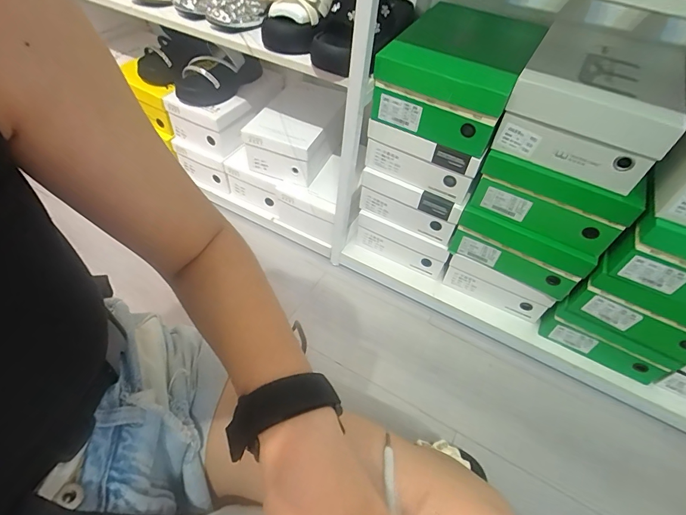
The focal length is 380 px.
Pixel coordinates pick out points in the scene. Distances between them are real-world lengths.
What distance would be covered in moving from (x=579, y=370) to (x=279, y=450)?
31.63 inches

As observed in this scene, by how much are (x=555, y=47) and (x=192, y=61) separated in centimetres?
76.2

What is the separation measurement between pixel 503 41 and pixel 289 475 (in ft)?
2.921

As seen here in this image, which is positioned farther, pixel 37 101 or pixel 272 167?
pixel 272 167

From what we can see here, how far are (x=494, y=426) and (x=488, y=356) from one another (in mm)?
148

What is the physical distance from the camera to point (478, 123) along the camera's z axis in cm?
61.6

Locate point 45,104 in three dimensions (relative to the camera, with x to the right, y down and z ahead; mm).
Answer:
(-125, -65, 160)

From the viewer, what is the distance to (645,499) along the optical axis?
691 millimetres

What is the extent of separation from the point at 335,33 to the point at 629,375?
85.9 centimetres

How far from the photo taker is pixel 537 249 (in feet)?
2.323

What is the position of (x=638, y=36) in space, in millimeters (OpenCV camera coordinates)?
(537, -402, 699)

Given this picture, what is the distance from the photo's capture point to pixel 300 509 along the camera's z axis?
7.44 inches

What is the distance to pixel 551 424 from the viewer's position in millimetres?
766

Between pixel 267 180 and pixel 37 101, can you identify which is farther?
pixel 267 180

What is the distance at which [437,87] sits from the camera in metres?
0.610

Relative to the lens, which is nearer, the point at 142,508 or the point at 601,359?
the point at 142,508

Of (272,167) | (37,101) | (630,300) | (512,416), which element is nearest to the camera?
(37,101)

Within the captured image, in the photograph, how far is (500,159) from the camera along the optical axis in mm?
656

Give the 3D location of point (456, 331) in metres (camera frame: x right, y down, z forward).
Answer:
(0.260, 0.169, 0.880)

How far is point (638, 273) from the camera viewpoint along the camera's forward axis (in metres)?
0.613

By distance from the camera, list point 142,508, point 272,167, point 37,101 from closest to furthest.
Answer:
point 37,101, point 142,508, point 272,167

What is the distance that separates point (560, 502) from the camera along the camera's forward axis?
2.231 feet

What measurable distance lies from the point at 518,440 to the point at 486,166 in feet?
1.724
